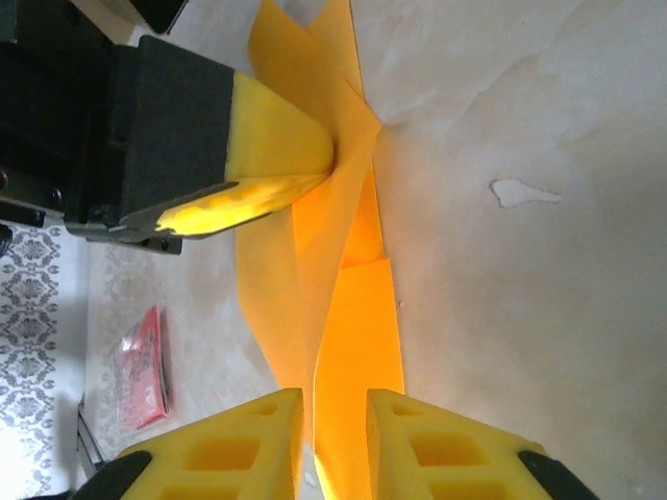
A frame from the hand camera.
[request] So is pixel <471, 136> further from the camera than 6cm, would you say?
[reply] Yes
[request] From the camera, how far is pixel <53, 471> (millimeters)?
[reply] 626mm
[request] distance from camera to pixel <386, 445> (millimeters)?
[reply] 67mm
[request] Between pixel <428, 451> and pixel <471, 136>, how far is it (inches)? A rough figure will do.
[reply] 3in
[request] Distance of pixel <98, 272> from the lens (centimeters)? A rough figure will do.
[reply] 55cm
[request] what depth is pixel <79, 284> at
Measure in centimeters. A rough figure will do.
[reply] 65cm
